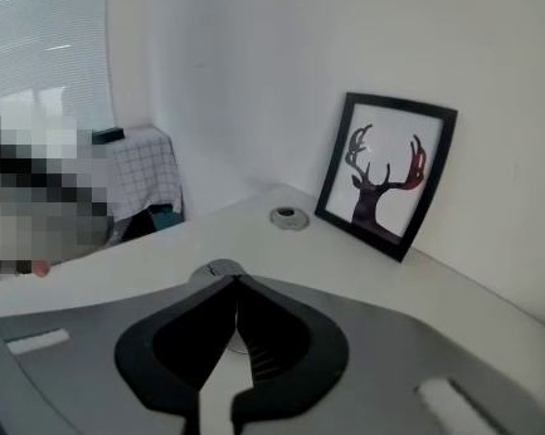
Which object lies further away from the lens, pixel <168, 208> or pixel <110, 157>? pixel <168, 208>
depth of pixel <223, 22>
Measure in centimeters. 34.0 centimeters
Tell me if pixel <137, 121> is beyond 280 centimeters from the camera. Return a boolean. false
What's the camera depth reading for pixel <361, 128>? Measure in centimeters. 25.5 centimeters
